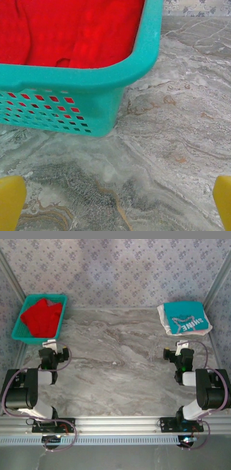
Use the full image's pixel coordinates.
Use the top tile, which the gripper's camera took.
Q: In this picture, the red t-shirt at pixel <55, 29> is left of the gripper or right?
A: Left.
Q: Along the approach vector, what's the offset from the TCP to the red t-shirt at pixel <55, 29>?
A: 0.182 m.
